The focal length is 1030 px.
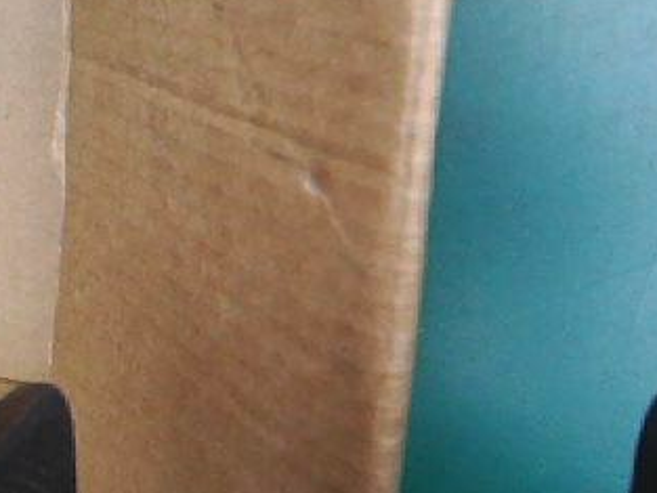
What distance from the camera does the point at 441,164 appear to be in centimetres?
22.2

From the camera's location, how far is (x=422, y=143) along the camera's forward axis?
0.113 metres

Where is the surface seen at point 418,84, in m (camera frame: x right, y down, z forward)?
(0.010, -0.017, 0.111)

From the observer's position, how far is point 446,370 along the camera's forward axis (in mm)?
233

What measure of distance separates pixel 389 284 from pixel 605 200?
115 mm

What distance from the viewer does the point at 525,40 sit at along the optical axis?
8.42 inches

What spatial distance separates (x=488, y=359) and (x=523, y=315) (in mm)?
13

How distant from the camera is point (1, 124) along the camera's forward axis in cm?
23.0

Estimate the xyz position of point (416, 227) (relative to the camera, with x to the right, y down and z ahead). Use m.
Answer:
(0.010, -0.002, 0.116)

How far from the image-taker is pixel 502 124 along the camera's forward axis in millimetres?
219

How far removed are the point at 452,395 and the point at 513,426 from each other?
15 mm

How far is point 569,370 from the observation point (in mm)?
228

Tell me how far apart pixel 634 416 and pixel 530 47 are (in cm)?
8.4

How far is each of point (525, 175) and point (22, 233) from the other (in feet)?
0.370

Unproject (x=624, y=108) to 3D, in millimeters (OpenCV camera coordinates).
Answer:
(62, -29, 214)

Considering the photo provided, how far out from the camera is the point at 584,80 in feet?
0.702

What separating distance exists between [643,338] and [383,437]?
0.119 m

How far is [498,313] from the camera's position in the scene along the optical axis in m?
0.228
